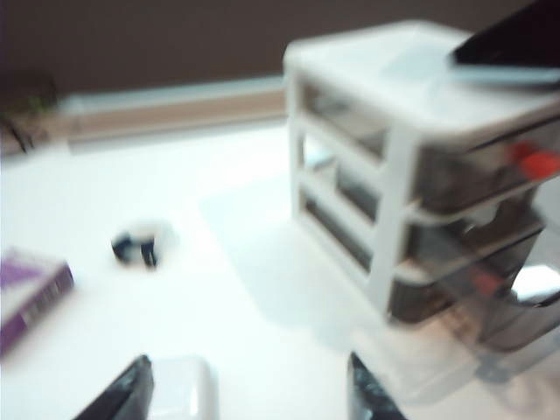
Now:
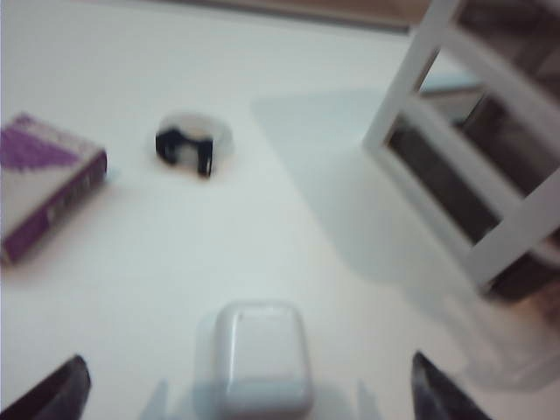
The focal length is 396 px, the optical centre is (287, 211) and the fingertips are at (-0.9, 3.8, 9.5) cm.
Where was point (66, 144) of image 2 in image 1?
[38, 263]
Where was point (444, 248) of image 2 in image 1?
[356, 288]
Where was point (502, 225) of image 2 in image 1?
[374, 256]
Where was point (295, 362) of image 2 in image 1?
[192, 404]
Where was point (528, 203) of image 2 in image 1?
[377, 233]
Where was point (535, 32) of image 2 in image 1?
[353, 107]
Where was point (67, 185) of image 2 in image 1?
[37, 293]
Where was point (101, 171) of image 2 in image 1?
[67, 278]
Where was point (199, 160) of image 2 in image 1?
[144, 256]
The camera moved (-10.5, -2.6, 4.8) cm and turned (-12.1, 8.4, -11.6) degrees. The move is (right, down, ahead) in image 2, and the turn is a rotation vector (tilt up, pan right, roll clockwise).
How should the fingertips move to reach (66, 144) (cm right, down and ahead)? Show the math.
Match in image 1: (38, 263)
Lens distortion: small
Without the rotation = (38, 263) rotated by (12.1, -8.4, 11.6) degrees = (-52, 117)
Shift in x = -52 − 66 = -118 px
Pixels from centre = -52 − 287 = -339 px
Depth = (focal length × move right − pixels from centre × move ahead) / shift = (396 × (-10.5) − (-339) × 4.8) / (-118) = (-4158 − (-1627.2)) / (-118) = -2530.8 / (-118) = 21.4 cm
Right of the camera = (x − centre x) × depth / focal length = (66 − 287) × 21.4 / 396 = -11.9 cm
Down from the camera = (y − centre y) × depth / focal length = (144 − 211) × 21.4 / 396 = -3.6 cm
From the fingertips = (right, down, depth) − fingertips = (-11.9, -3.6, 21.4) − (-0.9, 3.8, 9.5) = (-11.0, -7.4, 11.9) cm
Between the fingers? no
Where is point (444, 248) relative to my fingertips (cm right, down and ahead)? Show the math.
Match in image 1: (356, 288)
Lens distortion: small
Without the rotation = (356, 288) rotated by (12.1, -8.4, 11.6) degrees = (289, 209)
Shift in x = 289 − 444 = -155 px
Pixels from centre = 289 − 287 = 2 px
Depth = (focal length × move right − pixels from centre × move ahead) / shift = (396 × (-10.5) − 2 × 4.8) / (-155) = (-4158 − 9.6) / (-155) = -4167.6 / (-155) = 26.9 cm
Right of the camera = (x − centre x) × depth / focal length = (444 − 287) × 26.9 / 396 = 10.7 cm
Down from the camera = (y − centre y) × depth / focal length = (248 − 211) × 26.9 / 396 = 2.5 cm
From the fingertips = (right, down, depth) − fingertips = (10.7, 2.5, 26.9) − (-0.9, 3.8, 9.5) = (11.6, -1.3, 17.4) cm
Between the fingers? no
